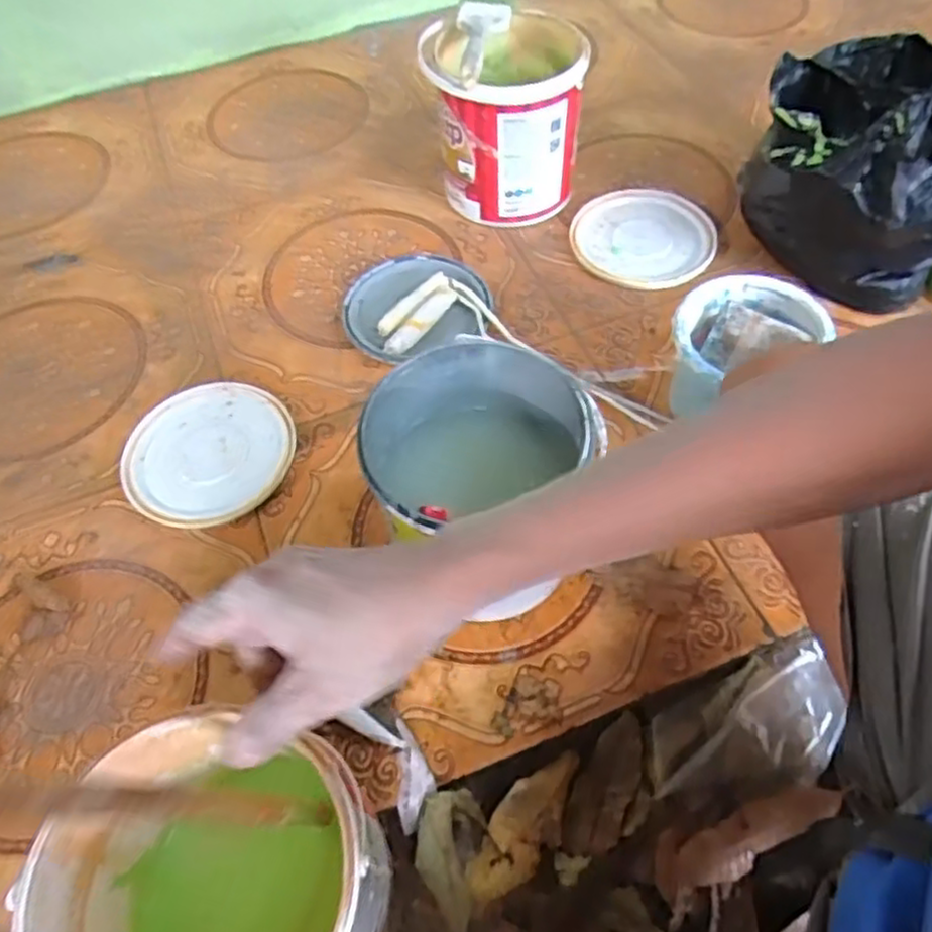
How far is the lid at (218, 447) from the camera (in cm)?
76.3
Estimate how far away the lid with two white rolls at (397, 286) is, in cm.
85.6
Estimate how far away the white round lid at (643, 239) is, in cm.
91.5
